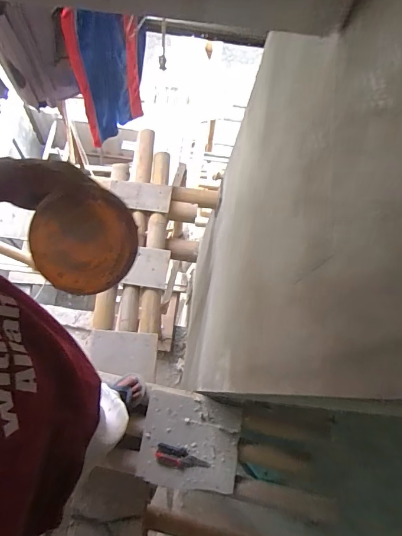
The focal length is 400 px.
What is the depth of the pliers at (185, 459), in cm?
133.1
